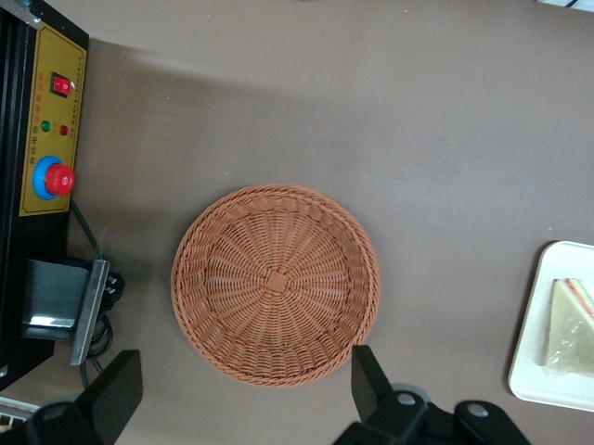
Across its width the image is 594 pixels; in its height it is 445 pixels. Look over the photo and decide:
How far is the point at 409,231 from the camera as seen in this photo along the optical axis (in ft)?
1.815

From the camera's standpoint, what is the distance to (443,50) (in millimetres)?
525

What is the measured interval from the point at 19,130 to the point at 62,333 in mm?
273

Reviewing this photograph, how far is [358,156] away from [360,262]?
0.159 meters

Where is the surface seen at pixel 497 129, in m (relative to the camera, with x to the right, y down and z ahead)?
(0.297, -0.147, 0.538)

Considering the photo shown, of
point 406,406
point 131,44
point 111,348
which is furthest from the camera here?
point 111,348

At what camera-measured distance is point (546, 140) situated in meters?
0.541

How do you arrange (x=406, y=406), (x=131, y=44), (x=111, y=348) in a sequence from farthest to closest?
(x=111, y=348), (x=131, y=44), (x=406, y=406)

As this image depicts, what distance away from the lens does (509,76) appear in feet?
1.738

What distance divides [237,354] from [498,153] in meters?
0.498

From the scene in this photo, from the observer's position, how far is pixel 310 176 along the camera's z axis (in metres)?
0.541

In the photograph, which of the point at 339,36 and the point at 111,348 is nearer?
the point at 339,36

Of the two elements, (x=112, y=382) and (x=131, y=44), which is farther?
(x=131, y=44)

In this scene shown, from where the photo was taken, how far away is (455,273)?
1.844ft

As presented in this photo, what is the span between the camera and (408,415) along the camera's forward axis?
97 millimetres

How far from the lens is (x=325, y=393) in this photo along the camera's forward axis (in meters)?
0.582

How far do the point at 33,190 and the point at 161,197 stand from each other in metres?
0.157

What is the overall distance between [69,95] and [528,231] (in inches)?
27.47

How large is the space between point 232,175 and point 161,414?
1.329 feet

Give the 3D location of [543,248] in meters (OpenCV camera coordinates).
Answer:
(0.382, 0.034, 0.560)

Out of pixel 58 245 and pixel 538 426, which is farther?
pixel 538 426

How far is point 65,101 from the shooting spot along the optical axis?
481mm

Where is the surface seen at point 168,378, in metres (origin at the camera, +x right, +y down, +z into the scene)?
(-0.211, 0.244, 0.575)
